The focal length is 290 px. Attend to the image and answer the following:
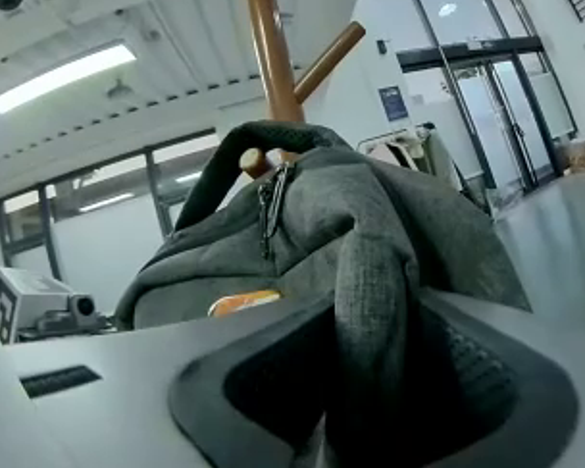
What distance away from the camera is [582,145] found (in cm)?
291.2

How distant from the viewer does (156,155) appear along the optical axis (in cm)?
346.2

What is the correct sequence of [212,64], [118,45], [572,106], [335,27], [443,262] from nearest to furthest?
[443,262] < [118,45] < [335,27] < [212,64] < [572,106]

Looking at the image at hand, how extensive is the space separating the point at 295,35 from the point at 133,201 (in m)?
2.685

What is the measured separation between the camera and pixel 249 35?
86.04 inches

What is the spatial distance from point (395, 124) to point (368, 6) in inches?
69.63

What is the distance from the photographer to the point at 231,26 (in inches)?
78.72

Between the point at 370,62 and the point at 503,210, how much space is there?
8.761 ft

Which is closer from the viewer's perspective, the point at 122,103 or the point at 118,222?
the point at 122,103

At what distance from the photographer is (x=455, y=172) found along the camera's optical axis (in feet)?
9.034

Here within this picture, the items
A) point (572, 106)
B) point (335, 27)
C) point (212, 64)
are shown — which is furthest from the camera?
point (572, 106)

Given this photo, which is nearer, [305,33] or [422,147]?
[305,33]

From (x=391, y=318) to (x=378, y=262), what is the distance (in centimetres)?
1.8

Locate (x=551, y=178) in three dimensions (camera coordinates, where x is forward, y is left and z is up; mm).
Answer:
(3302, -3898, 622)

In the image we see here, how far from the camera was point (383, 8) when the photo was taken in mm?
3088

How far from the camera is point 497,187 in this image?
3305 mm

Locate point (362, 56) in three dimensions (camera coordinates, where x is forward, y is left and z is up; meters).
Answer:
(3.085, -0.784, 2.162)

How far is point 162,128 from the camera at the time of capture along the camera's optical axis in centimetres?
314.5

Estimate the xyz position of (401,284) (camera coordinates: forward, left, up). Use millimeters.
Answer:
(93, -34, -17)

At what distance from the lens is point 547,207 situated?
8.521ft

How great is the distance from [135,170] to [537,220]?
4.660 m

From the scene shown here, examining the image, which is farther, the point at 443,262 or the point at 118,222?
the point at 118,222

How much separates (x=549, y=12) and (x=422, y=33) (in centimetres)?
289.7
